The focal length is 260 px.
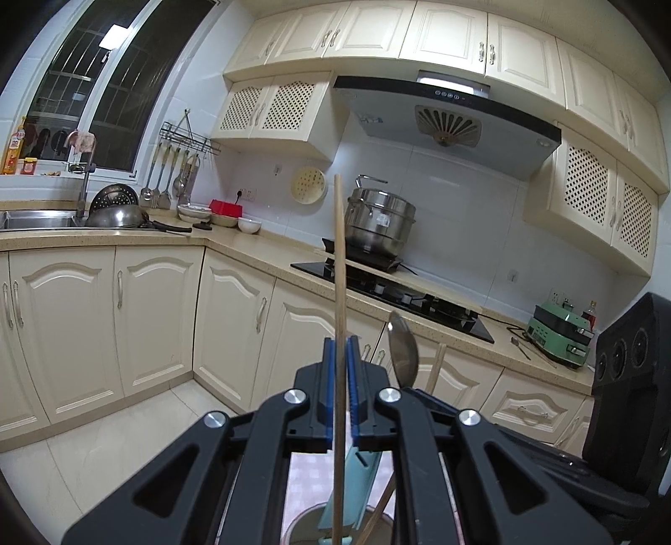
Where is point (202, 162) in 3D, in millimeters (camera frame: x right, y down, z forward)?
(-861, -750, 1356)

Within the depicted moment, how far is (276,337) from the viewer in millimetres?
907

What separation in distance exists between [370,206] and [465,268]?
596 millimetres

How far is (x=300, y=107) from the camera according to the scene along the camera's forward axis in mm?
1066

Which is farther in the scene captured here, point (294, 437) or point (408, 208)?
point (408, 208)

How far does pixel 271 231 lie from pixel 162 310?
85.1cm

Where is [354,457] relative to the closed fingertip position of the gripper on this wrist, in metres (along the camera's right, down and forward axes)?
(0.011, 0.078, 0.007)

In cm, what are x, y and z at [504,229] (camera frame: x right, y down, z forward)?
(82.1, -25.5, 107.0)

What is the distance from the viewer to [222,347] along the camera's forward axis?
103.3 cm

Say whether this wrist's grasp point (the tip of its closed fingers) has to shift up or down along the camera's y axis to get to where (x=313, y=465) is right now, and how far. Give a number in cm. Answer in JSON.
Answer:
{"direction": "down", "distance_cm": 19.0}

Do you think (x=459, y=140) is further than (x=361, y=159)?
No

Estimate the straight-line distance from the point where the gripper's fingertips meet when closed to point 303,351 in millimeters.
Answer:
777

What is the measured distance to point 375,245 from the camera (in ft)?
3.23

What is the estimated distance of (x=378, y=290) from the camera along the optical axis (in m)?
0.85

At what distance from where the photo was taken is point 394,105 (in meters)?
0.85

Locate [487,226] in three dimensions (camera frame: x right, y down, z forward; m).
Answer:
(0.738, -0.267, 1.102)

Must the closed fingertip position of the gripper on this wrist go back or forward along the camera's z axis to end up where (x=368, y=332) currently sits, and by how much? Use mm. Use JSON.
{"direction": "forward", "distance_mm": 645}

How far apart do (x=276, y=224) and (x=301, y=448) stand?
1562 mm

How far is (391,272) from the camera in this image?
0.94 m

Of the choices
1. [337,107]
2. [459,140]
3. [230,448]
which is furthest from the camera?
[337,107]

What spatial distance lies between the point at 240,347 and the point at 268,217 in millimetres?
879

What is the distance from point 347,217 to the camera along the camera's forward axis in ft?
3.30

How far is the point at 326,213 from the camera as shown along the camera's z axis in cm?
141.0

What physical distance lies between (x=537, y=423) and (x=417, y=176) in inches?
48.47

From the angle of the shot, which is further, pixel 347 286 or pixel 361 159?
pixel 361 159

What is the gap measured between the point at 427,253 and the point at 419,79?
0.84 m

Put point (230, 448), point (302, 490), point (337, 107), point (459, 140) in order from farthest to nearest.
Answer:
point (337, 107), point (459, 140), point (302, 490), point (230, 448)
